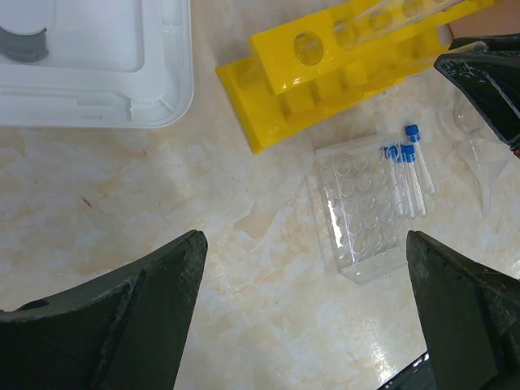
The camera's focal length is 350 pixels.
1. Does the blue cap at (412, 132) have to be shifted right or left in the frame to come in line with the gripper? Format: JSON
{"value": "left"}
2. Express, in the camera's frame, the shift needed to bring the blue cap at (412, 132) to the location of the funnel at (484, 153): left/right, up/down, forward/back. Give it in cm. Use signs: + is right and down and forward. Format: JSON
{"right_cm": 11.0, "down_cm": 1.6, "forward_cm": 6.1}
